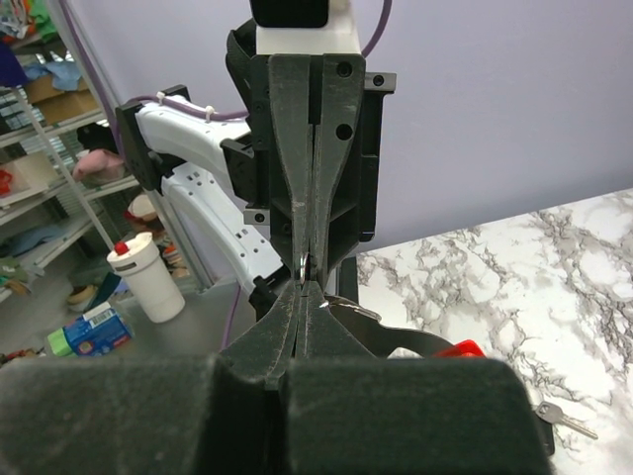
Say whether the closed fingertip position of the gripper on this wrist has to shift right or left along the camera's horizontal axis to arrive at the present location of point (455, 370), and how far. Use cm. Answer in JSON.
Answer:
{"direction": "right", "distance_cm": 1.8}

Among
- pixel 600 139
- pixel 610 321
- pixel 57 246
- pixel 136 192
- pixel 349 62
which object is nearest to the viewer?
pixel 349 62

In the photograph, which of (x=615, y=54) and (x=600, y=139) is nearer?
(x=615, y=54)

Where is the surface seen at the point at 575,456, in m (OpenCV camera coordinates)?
(0.235, 0.199, 0.352)

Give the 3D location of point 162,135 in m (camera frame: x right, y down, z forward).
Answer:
(-0.181, -0.121, 0.448)

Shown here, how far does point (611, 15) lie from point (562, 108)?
0.142 meters

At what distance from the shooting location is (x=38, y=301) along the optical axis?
2418 millimetres

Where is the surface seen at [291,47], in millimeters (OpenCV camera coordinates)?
(-15, -105, 212)

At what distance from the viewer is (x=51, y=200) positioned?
2.687 metres

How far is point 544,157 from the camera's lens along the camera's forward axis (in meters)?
0.703

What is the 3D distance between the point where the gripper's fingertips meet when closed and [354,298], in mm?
522

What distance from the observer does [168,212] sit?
0.768 meters

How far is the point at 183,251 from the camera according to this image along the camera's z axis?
80.8 centimetres

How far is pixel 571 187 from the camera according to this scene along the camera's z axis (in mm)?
725

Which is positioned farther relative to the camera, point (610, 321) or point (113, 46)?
point (113, 46)

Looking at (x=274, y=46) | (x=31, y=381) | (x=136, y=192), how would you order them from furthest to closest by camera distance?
(x=136, y=192) → (x=274, y=46) → (x=31, y=381)

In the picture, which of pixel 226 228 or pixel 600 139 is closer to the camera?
pixel 226 228

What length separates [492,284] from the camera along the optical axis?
1.912ft

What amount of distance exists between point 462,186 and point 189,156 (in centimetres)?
51.6

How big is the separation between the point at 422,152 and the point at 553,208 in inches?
10.27

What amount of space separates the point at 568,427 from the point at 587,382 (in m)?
0.062

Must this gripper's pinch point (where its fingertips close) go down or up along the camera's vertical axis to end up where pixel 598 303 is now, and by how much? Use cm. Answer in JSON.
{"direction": "down", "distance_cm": 6.2}

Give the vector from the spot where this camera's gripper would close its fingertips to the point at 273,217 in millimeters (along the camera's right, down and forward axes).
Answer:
(-20, -32, 73)

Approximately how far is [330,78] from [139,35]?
0.582 m

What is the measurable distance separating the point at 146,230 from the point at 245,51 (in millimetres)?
2237

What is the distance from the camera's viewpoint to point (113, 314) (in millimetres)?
731

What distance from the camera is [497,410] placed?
31 millimetres
